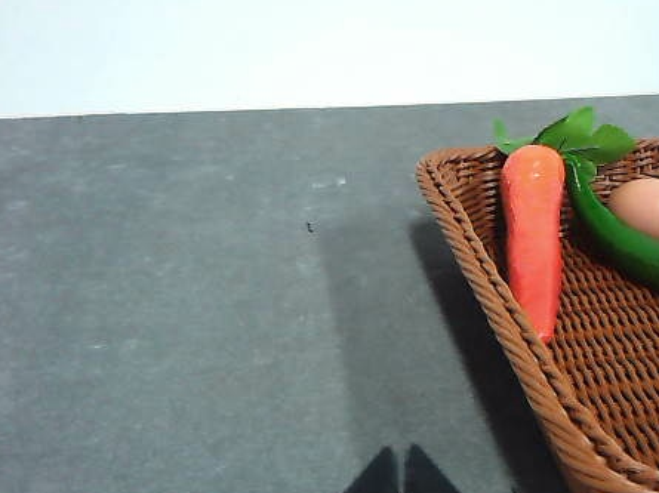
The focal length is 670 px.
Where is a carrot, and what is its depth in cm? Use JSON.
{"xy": [535, 233], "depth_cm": 36.7}
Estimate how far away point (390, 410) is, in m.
0.32
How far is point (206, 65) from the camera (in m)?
0.67
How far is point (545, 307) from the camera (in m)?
0.33
